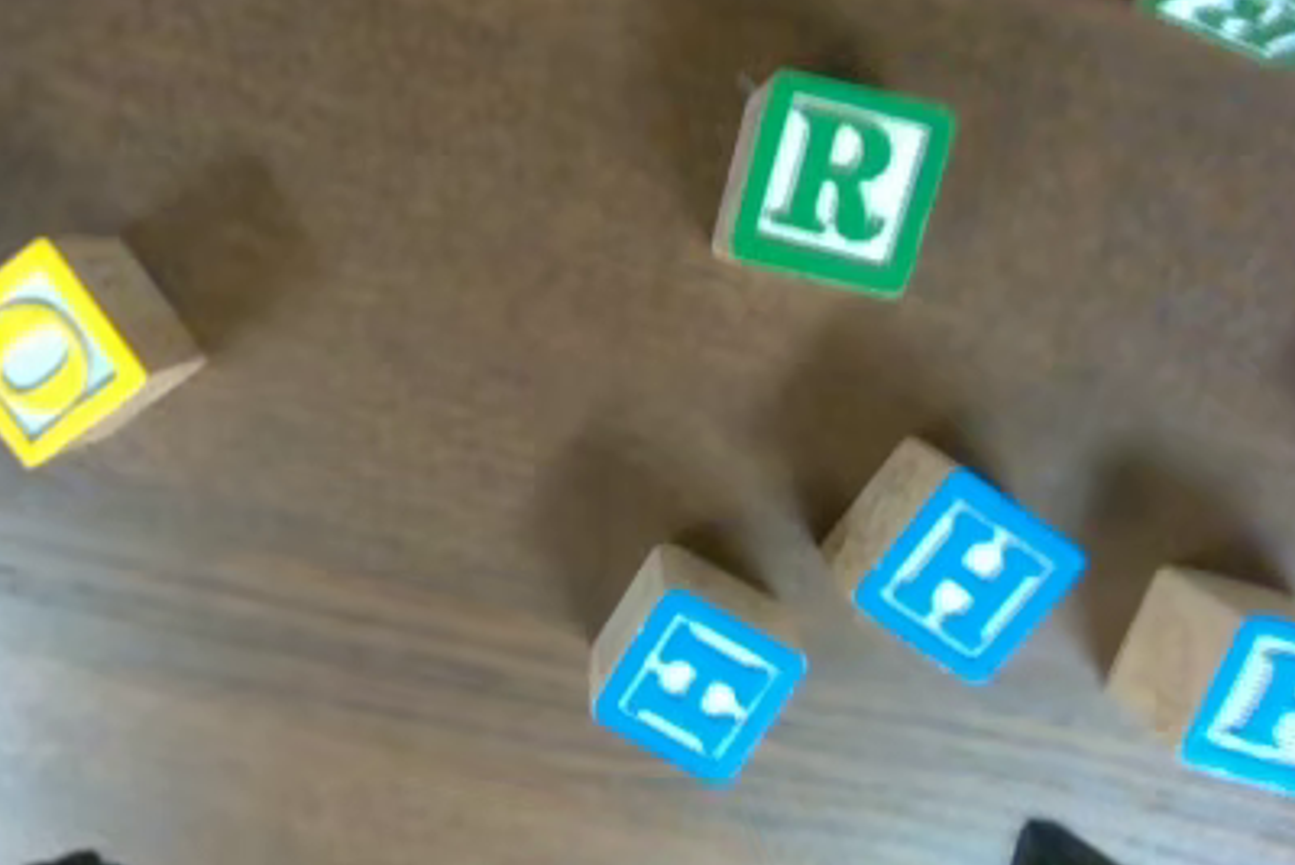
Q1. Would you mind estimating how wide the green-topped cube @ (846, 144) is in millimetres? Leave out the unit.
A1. 32

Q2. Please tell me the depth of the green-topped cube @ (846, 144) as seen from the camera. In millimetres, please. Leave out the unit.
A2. 168

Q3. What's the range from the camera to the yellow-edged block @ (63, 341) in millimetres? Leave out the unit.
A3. 186

